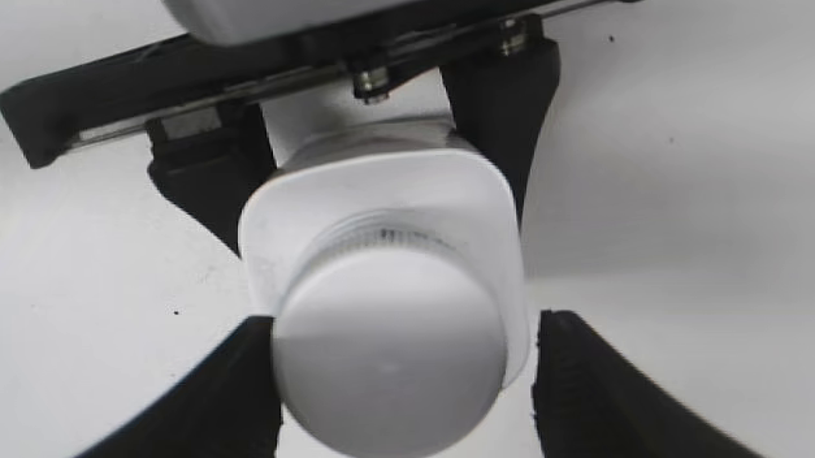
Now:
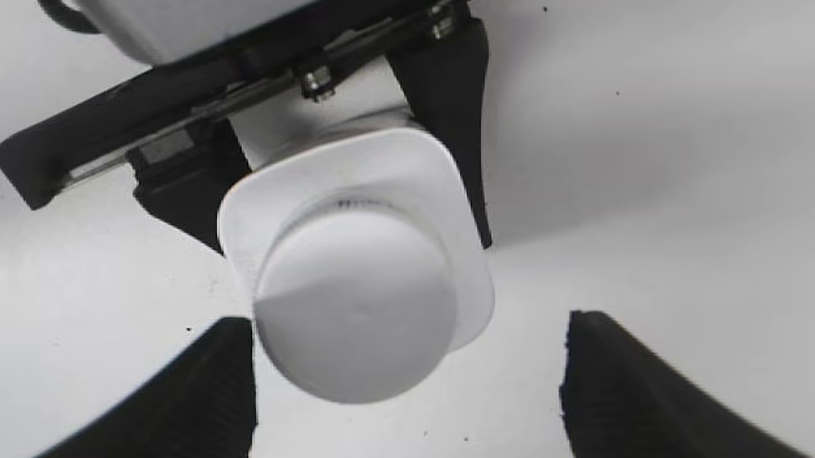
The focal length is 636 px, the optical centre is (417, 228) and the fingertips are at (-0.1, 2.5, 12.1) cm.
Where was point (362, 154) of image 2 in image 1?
[413, 172]
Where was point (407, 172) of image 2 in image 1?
[461, 201]
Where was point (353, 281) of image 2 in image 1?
[388, 330]
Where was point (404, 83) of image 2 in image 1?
[453, 93]
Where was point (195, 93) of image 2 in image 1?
[234, 70]
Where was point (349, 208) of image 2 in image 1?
[392, 241]
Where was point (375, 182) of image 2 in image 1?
[423, 207]
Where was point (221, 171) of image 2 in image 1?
[247, 161]
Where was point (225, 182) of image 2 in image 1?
[252, 176]
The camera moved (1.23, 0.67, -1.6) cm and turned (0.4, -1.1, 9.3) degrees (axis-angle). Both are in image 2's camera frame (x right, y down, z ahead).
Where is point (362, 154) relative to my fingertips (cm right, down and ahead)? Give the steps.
Match in image 1: (413, 172)
Lens distortion: small
Without the rotation = (413, 172) rotated by (-0.4, 1.1, -9.3) degrees = (417, 177)
Disparity in x = 417 - 362 = 55 px
Pixels from centre = 417 - 417 = 0 px
Depth = (focal length × move right - pixels from centre × move ahead) / disparity = (636 × 1.23 - 0 × (-1.6)) / 55 = (782.28 - 0) / 55 = 782.28 / 55 = 14.2 cm
Right of the camera = (x - centre x) × depth / focal length = (362 - 417) × 14.2 / 636 = -1.2 cm
Down from the camera = (y - centre y) × depth / focal length = (154 - 228) × 14.2 / 636 = -1.7 cm
Offset = (right, down, depth) - fingertips = (-1.2, -1.7, 14.2) - (-0.1, 2.5, 12.1) = (-1.1, -4.2, 2.1) cm
If I closed now, would that point be between the fingertips? no
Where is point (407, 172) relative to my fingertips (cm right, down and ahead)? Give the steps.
Match in image 1: (461, 201)
Lens distortion: small
Without the rotation = (461, 201) rotated by (-0.4, 1.1, -9.3) degrees = (469, 198)
Disparity in x = 469 - 407 = 62 px
Pixels from centre = 469 - 417 = 52 px
Depth = (focal length × move right - pixels from centre × move ahead) / disparity = (636 × 1.23 - 52 × (-1.6)) / 62 = (782.28 - (-83.2)) / 62 = 865.48 / 62 = 14.0 cm
Right of the camera = (x - centre x) × depth / focal length = (407 - 417) × 14.0 / 636 = -0.2 cm
Down from the camera = (y - centre y) × depth / focal length = (172 - 228) × 14.0 / 636 = -1.2 cm
Offset = (right, down, depth) - fingertips = (-0.2, -1.2, 14.0) - (-0.1, 2.5, 12.1) = (-0.1, -3.7, 1.9) cm
If I closed now, would that point be between the fingertips? no
